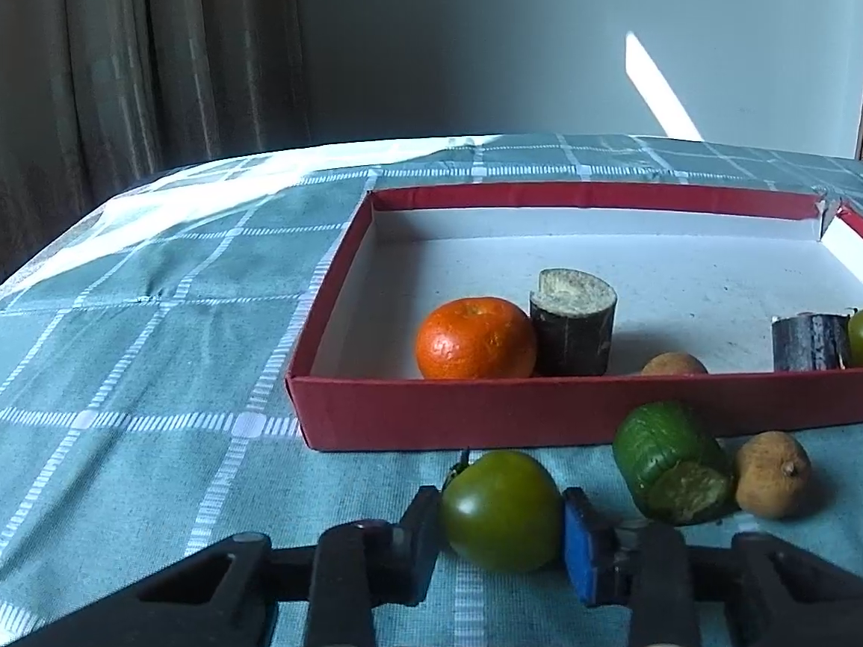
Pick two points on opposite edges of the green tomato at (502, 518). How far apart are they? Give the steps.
Actual size: about 3.2 cm
Opposite edges: (502, 450), (502, 571)
Size in the image = 571 - 450 = 121 px
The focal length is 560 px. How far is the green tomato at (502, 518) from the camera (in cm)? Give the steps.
Depth = focal length * actual size / size in the image = 560 * 3.2 / 121 = 14.8 cm
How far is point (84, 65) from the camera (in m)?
0.552
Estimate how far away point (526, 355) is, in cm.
20.1
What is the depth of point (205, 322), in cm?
26.6
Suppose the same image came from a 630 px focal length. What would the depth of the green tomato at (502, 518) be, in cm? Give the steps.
Depth = focal length * actual size / size in the image = 630 * 3.2 / 121 = 16.7 cm
